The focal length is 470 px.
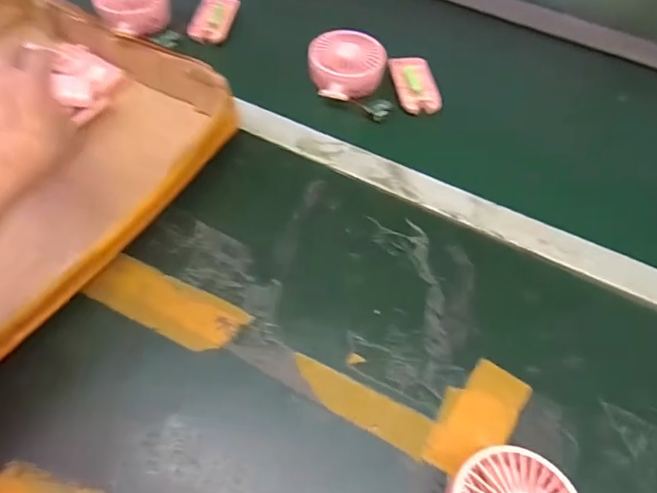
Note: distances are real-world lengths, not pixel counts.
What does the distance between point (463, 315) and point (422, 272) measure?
5.3 cm

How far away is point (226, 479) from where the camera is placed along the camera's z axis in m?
0.343

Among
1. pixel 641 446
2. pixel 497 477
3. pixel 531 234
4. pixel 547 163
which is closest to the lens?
pixel 497 477

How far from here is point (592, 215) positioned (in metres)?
0.834

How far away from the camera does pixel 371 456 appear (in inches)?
13.83

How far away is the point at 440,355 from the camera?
403mm

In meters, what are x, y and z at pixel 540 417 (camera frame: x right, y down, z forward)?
(0.172, 0.138, 0.383)

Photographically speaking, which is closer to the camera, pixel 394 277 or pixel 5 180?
pixel 5 180

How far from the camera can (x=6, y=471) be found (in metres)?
0.332

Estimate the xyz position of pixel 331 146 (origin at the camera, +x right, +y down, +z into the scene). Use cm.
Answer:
(0.4, -10.9, 51.9)

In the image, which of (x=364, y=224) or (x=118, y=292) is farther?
(x=364, y=224)

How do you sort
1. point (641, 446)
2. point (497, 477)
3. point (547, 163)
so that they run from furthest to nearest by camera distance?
1. point (547, 163)
2. point (641, 446)
3. point (497, 477)

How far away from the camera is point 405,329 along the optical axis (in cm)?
41.4

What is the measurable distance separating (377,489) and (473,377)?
12.0 centimetres

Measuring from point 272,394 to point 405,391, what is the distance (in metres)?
0.107

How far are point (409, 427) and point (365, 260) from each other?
15.4cm

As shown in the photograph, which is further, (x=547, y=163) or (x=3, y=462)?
(x=547, y=163)

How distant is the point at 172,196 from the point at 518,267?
338mm

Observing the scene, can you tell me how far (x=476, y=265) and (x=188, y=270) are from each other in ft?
0.885

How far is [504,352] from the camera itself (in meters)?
0.407

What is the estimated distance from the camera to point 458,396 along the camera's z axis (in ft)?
1.260

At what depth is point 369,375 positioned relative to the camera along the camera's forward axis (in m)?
0.389

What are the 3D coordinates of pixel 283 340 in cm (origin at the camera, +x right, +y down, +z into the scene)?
(-3.8, 7.9, 40.0)
